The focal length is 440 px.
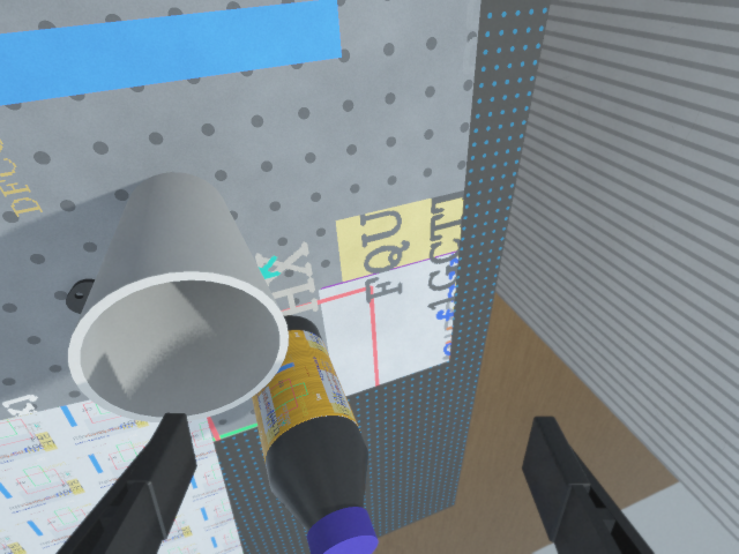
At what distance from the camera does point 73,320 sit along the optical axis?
0.234 meters

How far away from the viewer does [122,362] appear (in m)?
0.162

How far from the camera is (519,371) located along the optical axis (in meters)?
2.130

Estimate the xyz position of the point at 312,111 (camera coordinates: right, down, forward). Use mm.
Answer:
(-28, -82, 217)

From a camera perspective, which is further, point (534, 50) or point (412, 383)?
point (412, 383)

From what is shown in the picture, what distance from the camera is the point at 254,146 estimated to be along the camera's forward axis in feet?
0.709

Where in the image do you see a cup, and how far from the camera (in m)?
(178, 322), 0.195 m

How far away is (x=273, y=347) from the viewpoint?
0.165 metres

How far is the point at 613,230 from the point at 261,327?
22.56 inches

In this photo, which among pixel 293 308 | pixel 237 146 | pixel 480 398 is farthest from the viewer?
pixel 480 398

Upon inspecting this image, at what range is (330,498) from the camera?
20.1 centimetres

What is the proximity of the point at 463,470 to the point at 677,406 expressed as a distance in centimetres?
219.5

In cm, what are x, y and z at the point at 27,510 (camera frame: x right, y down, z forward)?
(-23.4, 16.0, 30.0)

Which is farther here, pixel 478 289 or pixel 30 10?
pixel 478 289

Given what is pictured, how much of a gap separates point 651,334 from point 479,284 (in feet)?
1.262

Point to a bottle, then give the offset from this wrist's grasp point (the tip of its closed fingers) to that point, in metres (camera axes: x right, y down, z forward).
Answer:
(315, 447), offset (-0.023, 0.035, 0.085)

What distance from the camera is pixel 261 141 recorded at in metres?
0.216

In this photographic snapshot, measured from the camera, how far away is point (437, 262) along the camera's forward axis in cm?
30.6

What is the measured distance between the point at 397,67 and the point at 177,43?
0.332ft
